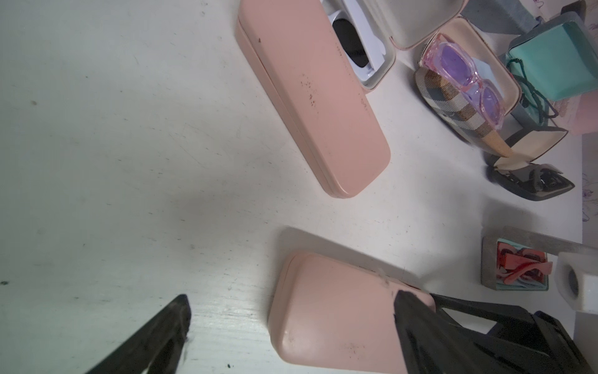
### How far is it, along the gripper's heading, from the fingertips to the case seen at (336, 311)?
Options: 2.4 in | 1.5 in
1.5 in

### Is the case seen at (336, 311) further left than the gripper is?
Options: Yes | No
No

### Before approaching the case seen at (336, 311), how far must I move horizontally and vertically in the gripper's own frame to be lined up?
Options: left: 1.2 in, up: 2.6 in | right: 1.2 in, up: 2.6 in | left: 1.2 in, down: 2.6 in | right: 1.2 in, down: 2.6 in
right: 1.2 in, down: 2.6 in

